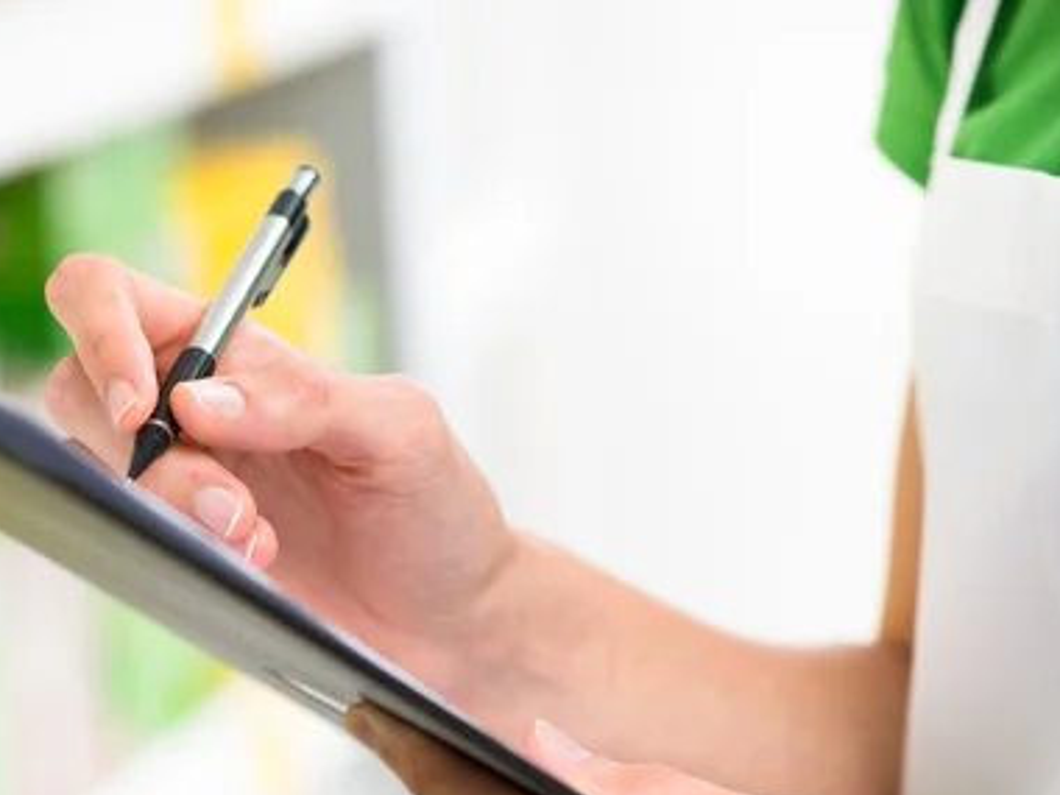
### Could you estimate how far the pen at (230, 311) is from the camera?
113.2 centimetres.

